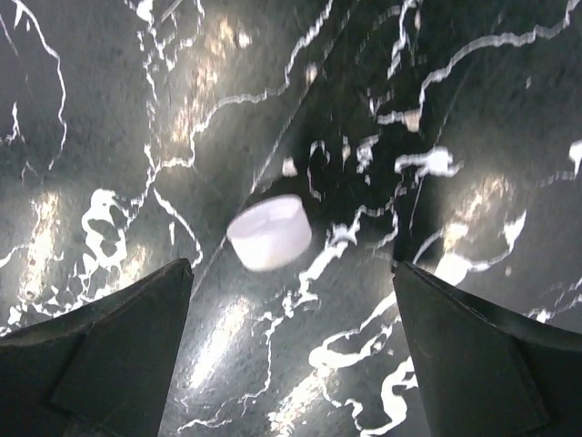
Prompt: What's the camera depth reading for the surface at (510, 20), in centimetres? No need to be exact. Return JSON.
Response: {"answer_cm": 11}

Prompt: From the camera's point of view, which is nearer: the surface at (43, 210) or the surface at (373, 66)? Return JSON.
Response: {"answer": "surface at (373, 66)"}

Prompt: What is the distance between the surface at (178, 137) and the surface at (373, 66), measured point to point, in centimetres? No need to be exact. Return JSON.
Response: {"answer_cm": 8}

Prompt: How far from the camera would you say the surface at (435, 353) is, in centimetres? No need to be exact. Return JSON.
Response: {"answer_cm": 11}

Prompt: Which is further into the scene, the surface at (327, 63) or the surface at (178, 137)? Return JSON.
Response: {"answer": "surface at (178, 137)"}

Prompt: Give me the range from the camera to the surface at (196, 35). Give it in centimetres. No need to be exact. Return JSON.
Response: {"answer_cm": 13}

